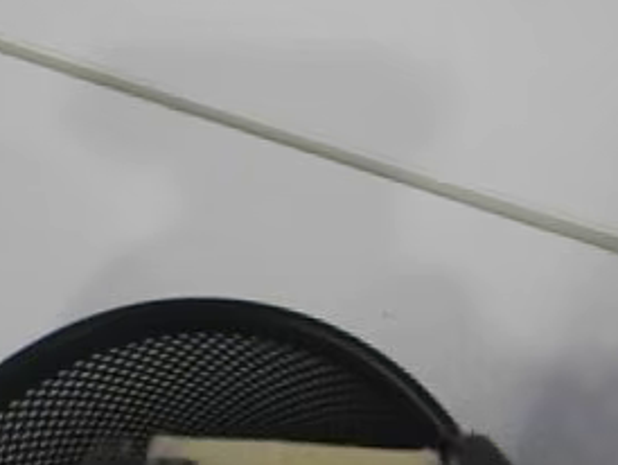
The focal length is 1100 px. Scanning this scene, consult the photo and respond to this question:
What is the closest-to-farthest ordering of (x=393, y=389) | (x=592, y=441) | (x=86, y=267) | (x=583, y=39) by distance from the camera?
(x=393, y=389), (x=592, y=441), (x=86, y=267), (x=583, y=39)

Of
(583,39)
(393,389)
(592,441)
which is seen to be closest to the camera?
(393,389)

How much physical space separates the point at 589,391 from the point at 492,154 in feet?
0.215

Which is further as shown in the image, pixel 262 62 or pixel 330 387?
pixel 262 62

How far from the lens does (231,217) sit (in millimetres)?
275

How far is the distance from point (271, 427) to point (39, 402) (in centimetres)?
3.4

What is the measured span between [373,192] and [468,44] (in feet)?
0.172

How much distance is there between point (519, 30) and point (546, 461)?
0.118m

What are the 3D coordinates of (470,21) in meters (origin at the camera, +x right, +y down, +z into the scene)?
(0.044, -0.057, 0.301)

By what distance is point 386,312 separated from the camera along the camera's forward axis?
0.261m

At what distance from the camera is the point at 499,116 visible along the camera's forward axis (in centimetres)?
28.6

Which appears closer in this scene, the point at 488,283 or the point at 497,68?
the point at 488,283

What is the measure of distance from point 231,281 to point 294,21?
80 millimetres

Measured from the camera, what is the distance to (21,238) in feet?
0.900

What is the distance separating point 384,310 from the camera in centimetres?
26.2

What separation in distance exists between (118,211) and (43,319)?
0.109ft

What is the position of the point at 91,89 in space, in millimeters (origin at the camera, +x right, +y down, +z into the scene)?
(-58, -38, 295)

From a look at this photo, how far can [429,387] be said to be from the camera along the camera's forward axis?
25.2 centimetres

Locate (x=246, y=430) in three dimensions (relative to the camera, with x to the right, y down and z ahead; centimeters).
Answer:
(-0.9, 3.0, 16.5)

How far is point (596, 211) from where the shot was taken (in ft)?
0.892

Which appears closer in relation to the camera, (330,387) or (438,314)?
(330,387)

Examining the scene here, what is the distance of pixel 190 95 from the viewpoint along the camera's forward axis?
0.961 feet

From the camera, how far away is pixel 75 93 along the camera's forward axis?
295 millimetres
